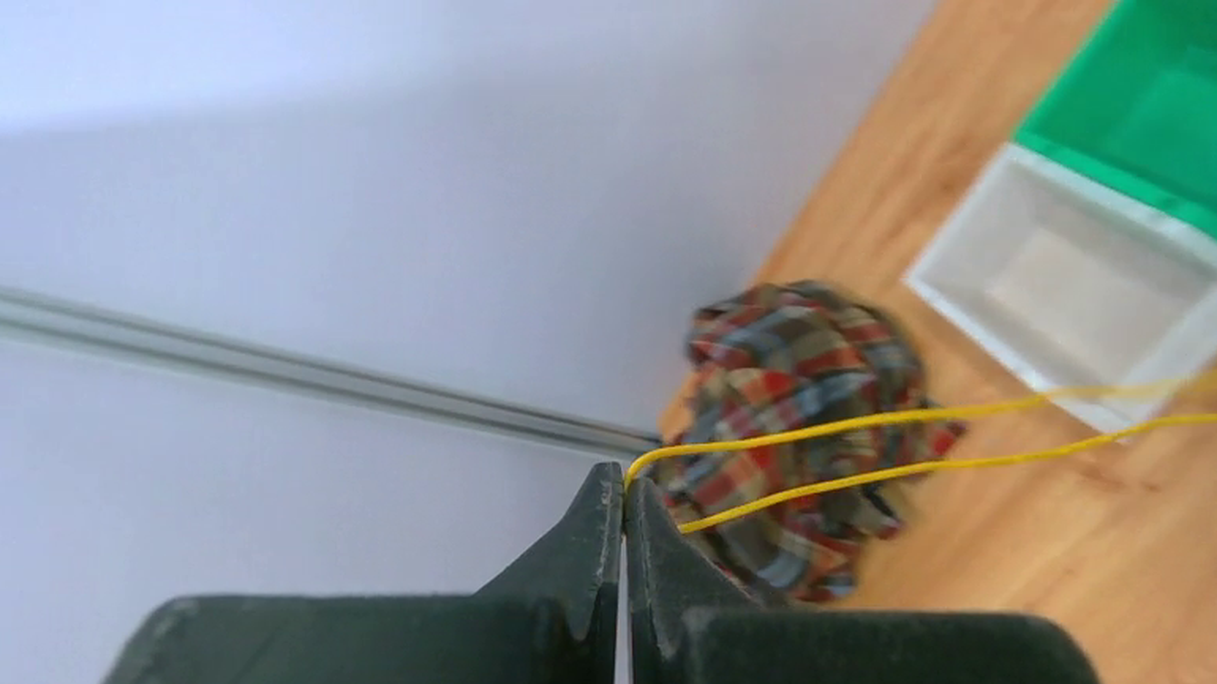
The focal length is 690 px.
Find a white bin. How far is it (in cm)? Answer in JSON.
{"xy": [1089, 288], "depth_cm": 48.4}
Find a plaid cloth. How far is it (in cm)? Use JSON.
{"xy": [806, 362], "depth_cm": 58.5}
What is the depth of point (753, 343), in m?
0.58
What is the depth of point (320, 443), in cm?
63.3
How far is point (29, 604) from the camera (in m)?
0.43
